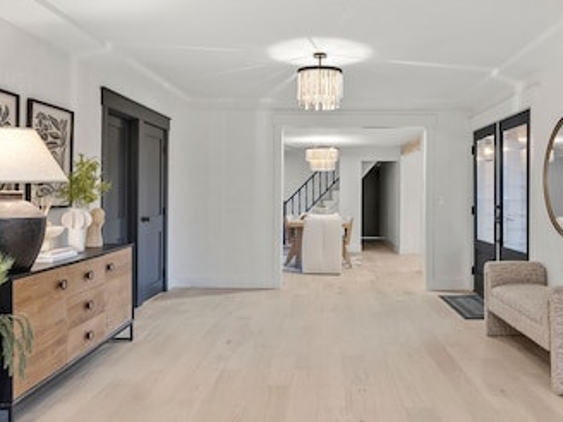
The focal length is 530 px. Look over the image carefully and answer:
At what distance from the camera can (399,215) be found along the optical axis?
11934 millimetres

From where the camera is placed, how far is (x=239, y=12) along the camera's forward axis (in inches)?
135

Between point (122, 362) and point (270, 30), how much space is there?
260cm

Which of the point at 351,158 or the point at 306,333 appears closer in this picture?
the point at 306,333

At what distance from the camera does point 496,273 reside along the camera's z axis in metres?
4.57

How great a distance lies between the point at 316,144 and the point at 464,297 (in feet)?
20.0

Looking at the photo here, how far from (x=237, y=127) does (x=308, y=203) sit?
7909 mm

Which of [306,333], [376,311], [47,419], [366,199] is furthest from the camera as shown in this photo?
[366,199]

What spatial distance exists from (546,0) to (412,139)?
7405 millimetres

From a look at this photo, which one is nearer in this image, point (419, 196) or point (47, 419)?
point (47, 419)

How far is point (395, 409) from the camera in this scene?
9.71ft

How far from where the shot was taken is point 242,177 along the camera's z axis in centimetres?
700

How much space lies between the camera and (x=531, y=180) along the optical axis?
16.2 ft

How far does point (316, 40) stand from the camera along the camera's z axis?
158 inches

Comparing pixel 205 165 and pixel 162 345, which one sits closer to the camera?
pixel 162 345

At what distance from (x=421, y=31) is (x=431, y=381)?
2.41 meters

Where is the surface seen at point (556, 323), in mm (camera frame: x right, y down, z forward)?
(1699, 689, 3194)

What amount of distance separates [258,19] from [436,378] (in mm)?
2653

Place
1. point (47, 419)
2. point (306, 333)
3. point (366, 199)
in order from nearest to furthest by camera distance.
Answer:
point (47, 419) < point (306, 333) < point (366, 199)

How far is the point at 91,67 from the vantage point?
15.4 feet

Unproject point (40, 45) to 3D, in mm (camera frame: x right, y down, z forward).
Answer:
(-1725, -1198, 3952)

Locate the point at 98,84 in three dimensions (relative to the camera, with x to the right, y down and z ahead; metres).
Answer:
(-1.62, -1.13, 4.88)

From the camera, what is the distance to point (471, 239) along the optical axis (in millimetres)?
6930
